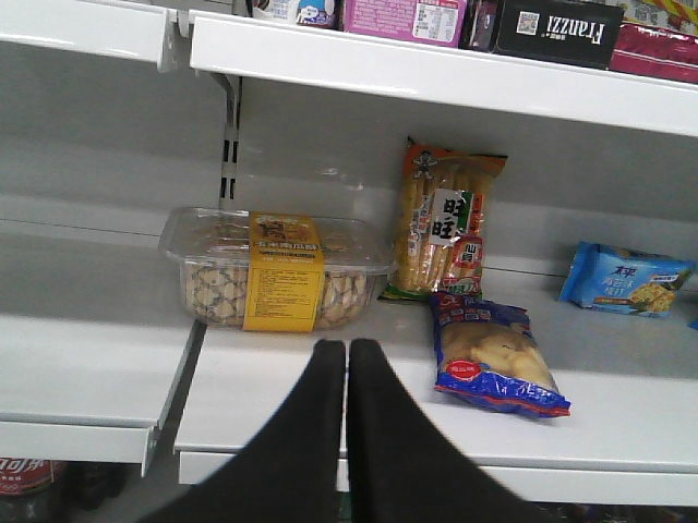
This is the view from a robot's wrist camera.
Depth of the spot at pixel [429, 190] from the viewer in mm? Format: JSON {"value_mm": 677}
Depth of the spot at pixel [546, 418] from the viewer in mm? Format: JSON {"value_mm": 491}
Depth of the spot at pixel [510, 130] from the viewer in mm? Format: JSON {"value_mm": 721}
